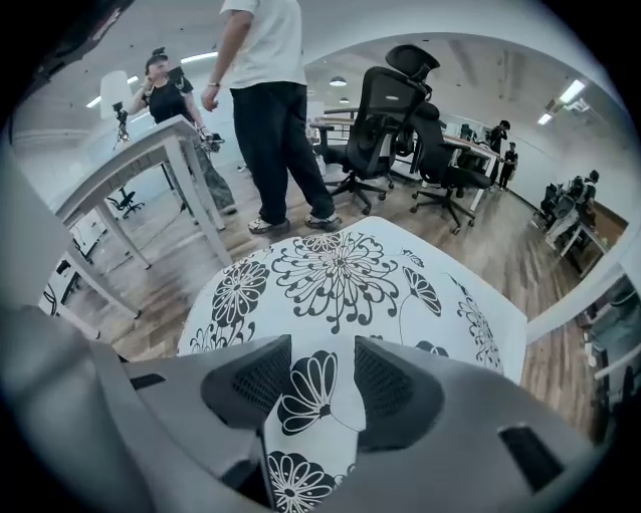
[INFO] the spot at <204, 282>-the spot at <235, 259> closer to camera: spot at <204, 282>
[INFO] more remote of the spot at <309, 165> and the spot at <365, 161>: spot at <365, 161>
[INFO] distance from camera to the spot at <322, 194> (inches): 34.6
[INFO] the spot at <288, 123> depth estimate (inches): 24.4
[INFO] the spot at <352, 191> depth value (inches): 51.0
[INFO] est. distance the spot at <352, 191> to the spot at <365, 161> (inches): 16.0
